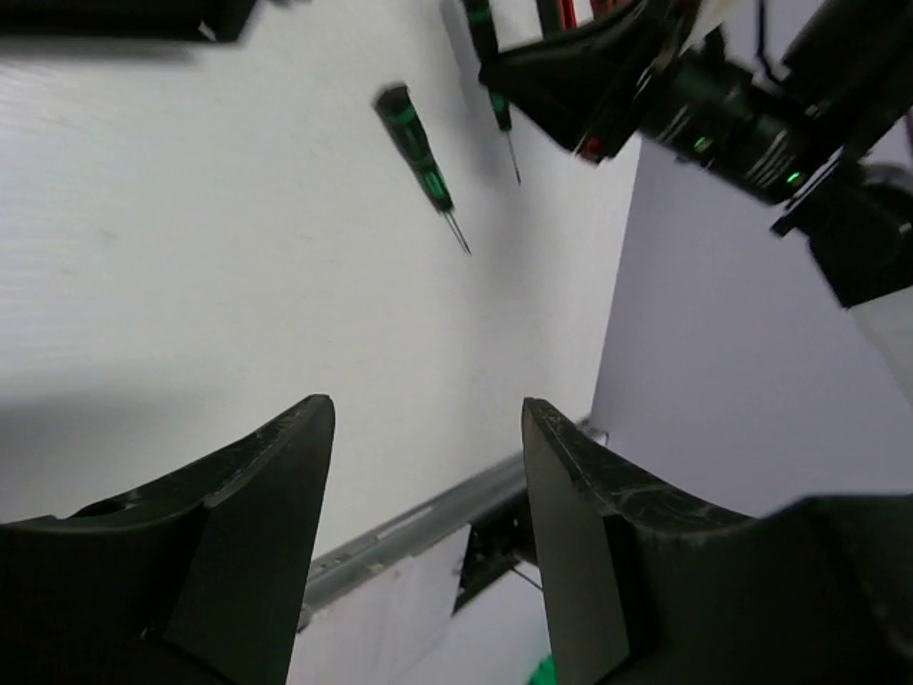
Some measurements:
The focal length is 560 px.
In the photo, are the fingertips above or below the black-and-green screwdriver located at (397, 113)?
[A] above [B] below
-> [B] below
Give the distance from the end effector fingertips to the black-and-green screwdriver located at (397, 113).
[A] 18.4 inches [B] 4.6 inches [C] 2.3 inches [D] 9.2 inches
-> [D] 9.2 inches
